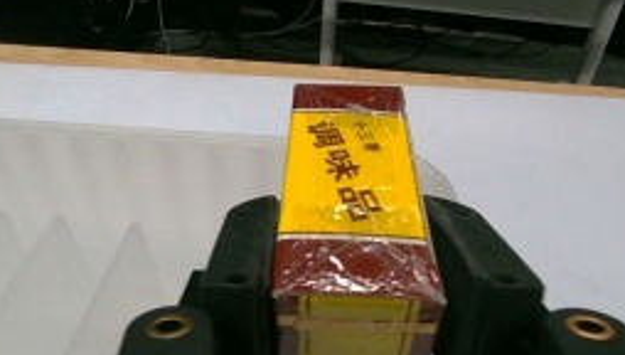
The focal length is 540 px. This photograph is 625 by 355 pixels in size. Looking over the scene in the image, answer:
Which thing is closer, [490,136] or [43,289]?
[43,289]

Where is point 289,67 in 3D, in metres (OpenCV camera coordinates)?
(-0.018, -0.083, 0.419)

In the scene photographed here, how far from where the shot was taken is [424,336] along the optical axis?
0.244 ft

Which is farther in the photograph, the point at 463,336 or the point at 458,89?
the point at 458,89

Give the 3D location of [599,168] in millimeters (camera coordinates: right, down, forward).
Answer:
(160, -5, 303)

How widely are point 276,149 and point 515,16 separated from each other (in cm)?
154.7

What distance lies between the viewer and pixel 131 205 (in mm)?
170

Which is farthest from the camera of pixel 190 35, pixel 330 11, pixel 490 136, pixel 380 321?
pixel 190 35

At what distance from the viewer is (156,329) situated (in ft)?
0.222

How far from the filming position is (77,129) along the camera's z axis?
0.533 ft

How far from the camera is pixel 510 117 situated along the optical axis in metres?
0.341

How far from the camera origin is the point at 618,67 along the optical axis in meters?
1.879

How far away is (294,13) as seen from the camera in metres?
1.794

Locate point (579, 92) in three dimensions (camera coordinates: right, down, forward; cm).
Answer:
(19.3, -6.1, 39.6)

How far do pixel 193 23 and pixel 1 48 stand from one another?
1485 mm

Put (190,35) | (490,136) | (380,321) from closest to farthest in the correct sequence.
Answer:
(380,321) → (490,136) → (190,35)

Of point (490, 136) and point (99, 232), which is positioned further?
point (490, 136)

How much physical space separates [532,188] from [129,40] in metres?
1.713

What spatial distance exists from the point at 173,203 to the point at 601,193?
0.750ft

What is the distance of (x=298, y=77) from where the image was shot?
40.2 centimetres

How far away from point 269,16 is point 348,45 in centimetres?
30.7

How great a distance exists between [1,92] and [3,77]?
0.067 ft

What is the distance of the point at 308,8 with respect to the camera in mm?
1773
